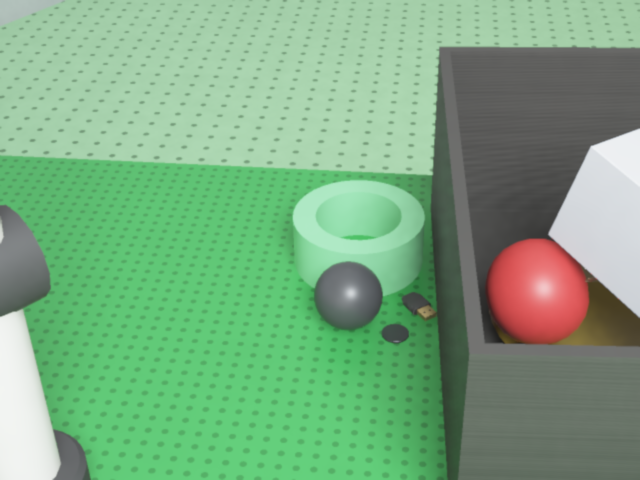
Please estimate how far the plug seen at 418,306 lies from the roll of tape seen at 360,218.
Approx. 12.5 cm.

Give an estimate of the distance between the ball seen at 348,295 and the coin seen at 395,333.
Approx. 5.9 cm.

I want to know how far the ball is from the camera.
Approx. 79.3 cm.

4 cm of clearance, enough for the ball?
No.

